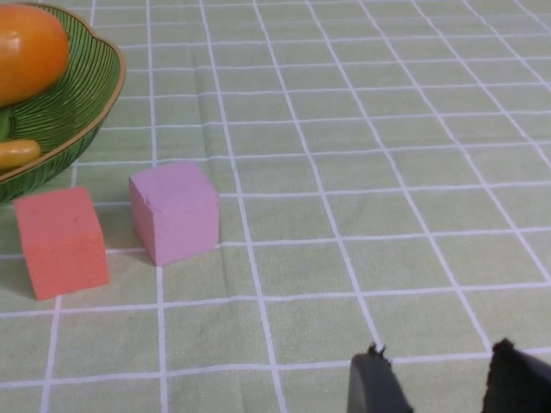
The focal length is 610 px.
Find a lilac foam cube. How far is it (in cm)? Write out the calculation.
Position in the image: (172, 191)
Edges: (162, 165), (190, 257)
Apparent span = √((190 − 162)² + (257 − 165)²) = 96 px
Actual span ≈ 4.8 cm
Depth = focal length × actual span ÷ apparent span = 610 × 4.8 ÷ 96 = 30.5 cm
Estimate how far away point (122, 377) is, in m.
0.26
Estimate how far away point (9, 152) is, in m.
0.33
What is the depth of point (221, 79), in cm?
44.5
